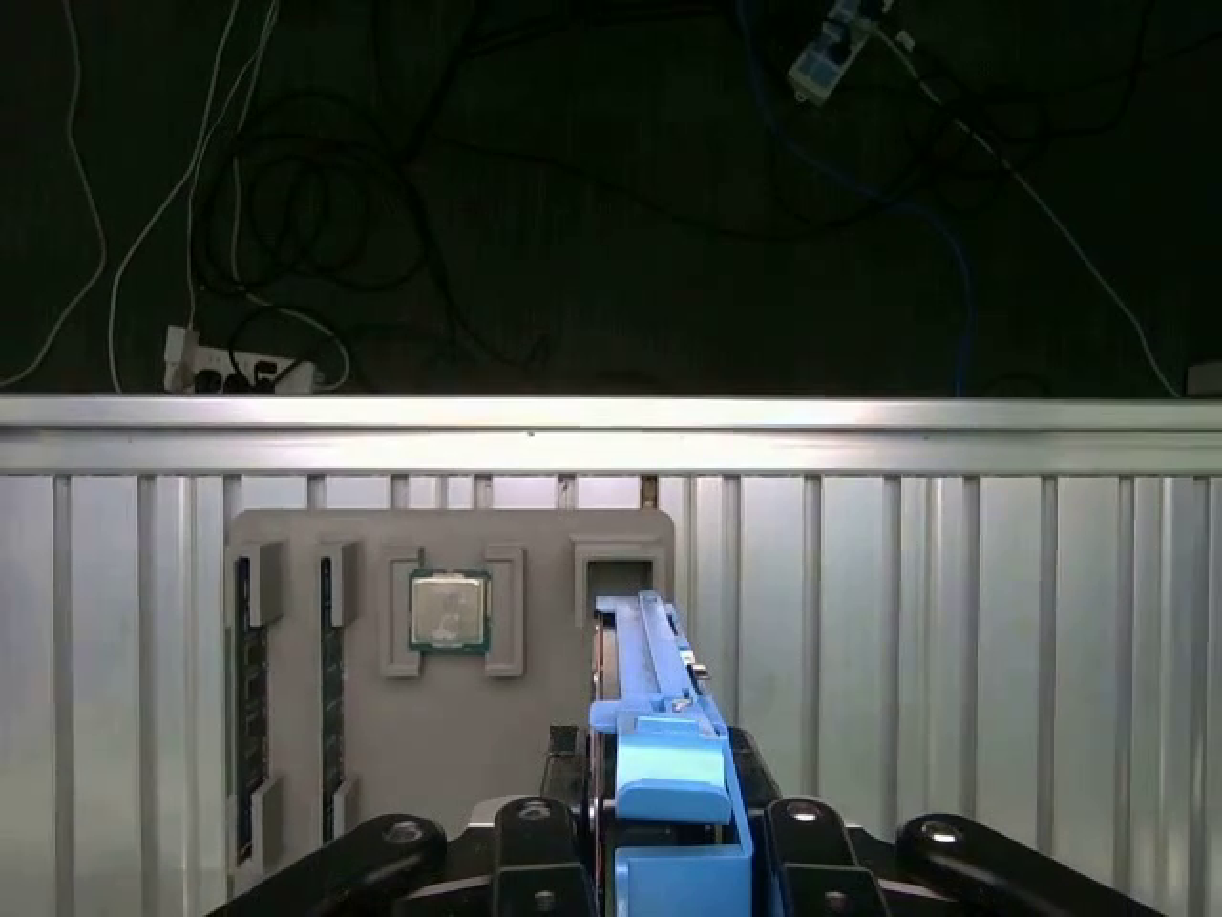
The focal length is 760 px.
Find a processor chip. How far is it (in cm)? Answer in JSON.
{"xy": [447, 600], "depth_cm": 34.1}
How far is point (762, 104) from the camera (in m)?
1.20
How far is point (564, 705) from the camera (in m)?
0.35
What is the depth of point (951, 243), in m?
1.22
